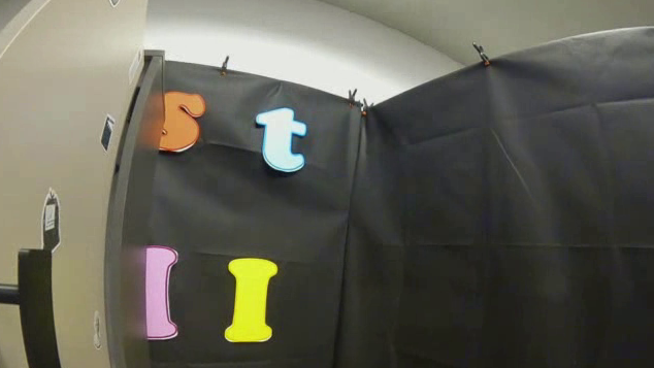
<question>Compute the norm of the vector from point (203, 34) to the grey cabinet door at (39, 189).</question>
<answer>Just about 124.5 centimetres.</answer>
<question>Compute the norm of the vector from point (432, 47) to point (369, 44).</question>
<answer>Just about 63.6 centimetres.</answer>
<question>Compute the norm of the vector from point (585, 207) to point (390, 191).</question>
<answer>Just about 55.2 centimetres.</answer>
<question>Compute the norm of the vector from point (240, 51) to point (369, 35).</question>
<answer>Just about 76.8 centimetres.</answer>
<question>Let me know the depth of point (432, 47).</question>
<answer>I'd say 192.8 centimetres.</answer>
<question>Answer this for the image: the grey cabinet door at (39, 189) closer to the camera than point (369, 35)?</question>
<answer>Yes.</answer>
